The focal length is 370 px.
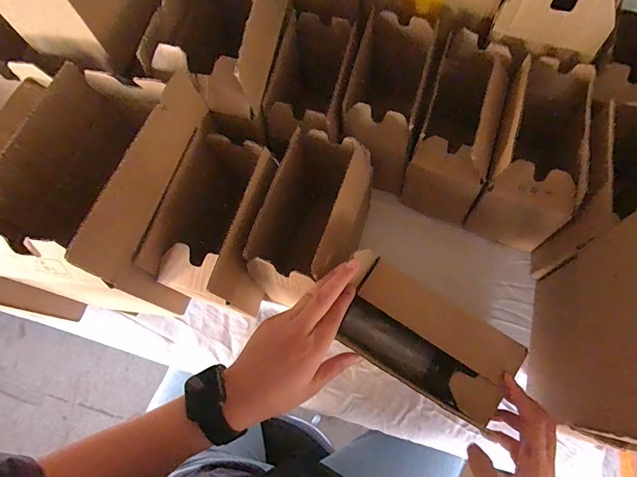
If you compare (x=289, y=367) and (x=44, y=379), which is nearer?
(x=289, y=367)

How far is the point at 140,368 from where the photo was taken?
114.1 cm

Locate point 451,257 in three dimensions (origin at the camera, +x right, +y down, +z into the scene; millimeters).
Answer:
(192, 28, 530)

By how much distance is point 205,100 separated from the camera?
0.43 meters

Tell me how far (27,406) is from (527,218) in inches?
55.02

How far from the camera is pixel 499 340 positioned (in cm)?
36.6

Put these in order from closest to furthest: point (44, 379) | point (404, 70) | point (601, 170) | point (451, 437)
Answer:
point (601, 170), point (451, 437), point (404, 70), point (44, 379)

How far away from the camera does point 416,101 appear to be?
435 millimetres

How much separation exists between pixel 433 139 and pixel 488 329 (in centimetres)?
24.1

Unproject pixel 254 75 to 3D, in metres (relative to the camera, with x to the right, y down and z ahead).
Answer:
(-0.075, -0.193, 0.434)

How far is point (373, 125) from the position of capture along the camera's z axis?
1.495 feet

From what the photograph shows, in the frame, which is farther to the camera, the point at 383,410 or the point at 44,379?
the point at 44,379

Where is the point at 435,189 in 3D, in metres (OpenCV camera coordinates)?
(0.156, -0.066, 0.492)

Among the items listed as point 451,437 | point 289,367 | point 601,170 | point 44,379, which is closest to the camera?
point 289,367

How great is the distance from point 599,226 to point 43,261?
1.775 feet

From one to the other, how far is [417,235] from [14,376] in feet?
4.15

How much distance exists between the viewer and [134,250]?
36.9 centimetres

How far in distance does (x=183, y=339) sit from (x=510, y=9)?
60.1cm

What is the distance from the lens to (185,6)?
1.643 ft

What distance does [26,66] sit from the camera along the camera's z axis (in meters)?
0.40

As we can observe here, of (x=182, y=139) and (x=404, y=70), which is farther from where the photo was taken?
(x=404, y=70)

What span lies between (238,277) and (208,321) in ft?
0.49

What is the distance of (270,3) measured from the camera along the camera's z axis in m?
0.46
